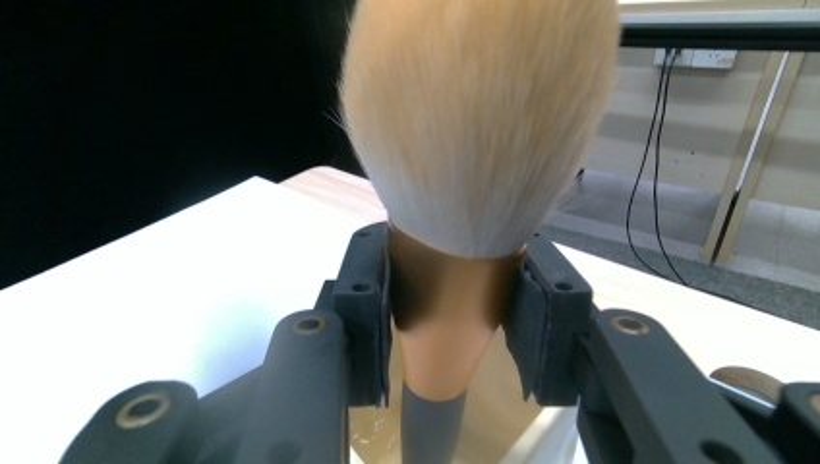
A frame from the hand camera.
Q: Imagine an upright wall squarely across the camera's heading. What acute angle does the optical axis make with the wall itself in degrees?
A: 56 deg.
